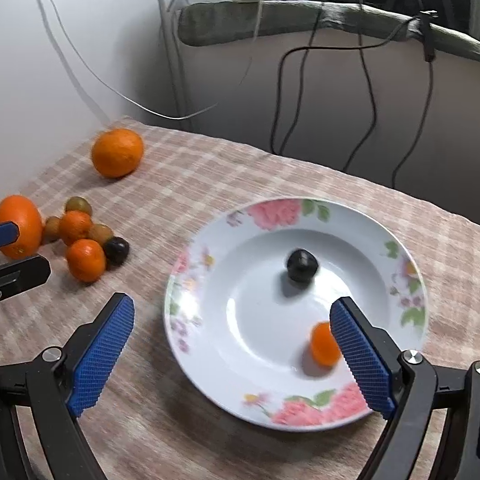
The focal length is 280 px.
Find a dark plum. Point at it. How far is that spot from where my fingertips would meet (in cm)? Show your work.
Where the fingertips would meet: at (232, 300), depth ≈ 12.9 cm
Dark plum: at (300, 265), depth ≈ 19.6 cm
Forward = object depth - fingertip depth = 19.6 - 12.9 = 6.7 cm
Right of the fingertips ≈ 5.0 cm
Down from the fingertips ≈ -0.6 cm
Total distance = √(forward² + right² + down²) = √(6.7² + 5.0² + (-0.6)²) = 8.4 cm
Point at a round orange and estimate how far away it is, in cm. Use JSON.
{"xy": [116, 151], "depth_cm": 31.4}
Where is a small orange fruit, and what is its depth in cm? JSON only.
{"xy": [323, 342], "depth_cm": 15.2}
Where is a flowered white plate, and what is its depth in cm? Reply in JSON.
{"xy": [399, 249], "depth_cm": 18.4}
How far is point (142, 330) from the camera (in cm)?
19.1
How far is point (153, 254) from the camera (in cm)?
24.7
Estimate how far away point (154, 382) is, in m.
0.161
